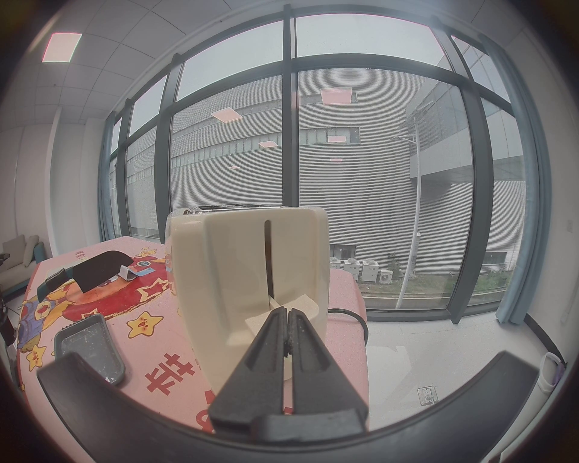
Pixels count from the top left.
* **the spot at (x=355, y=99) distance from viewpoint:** 33 in.
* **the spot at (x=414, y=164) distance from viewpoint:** 32 in.
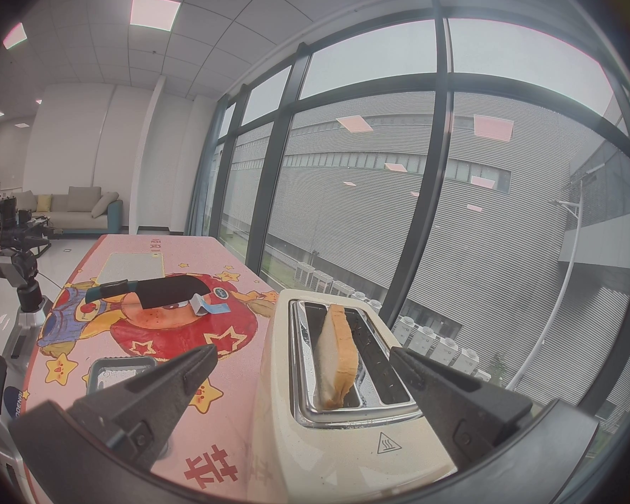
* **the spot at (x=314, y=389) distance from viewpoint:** 4 in.
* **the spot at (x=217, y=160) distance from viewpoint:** 118 in.
